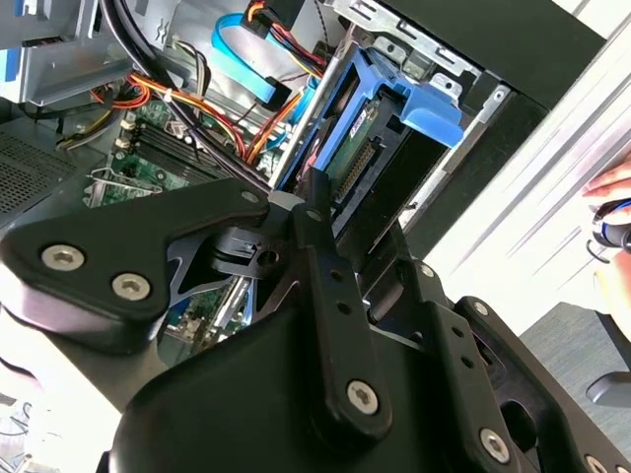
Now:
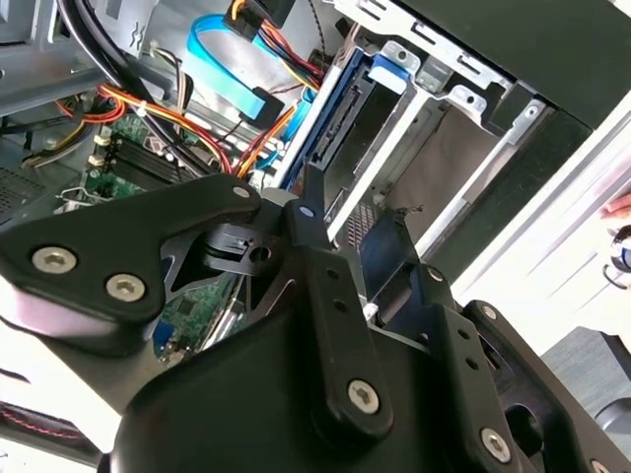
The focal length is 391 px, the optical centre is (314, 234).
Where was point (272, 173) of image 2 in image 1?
[280, 154]
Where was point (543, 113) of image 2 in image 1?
[508, 97]
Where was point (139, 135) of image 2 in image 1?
[161, 120]
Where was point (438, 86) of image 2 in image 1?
[422, 73]
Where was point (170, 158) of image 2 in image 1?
[188, 140]
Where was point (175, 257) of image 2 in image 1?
on the gripper
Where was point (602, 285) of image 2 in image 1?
[587, 260]
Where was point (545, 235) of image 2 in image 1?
[533, 212]
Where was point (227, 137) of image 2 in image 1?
[239, 122]
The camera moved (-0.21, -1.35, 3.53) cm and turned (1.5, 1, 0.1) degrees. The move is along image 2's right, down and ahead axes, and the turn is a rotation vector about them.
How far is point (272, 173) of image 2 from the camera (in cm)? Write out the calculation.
In image 1: (280, 154)
Lens distortion: small
Without the rotation = (280, 154) rotated by (-1.5, -1, -0.1) degrees = (273, 165)
Shift in y = 165 - 173 = -8 px, too small to triangulate
Depth: about 29.1 cm
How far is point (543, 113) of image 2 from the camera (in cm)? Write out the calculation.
In image 1: (508, 97)
Lens distortion: small
Without the rotation = (508, 97) rotated by (-1.5, -1, -0.1) degrees = (498, 109)
Shift in x = 498 - 543 = -45 px
Pixels from centre = 498 - 314 = 184 px
Depth = (focal length * move right - pixels from centre * move ahead) / shift = (391 * (-0.21) - 184 * 3.53) / (-45) = (-82.11 - 649.52) / (-45) = -731.63 / (-45) = 16.3 cm
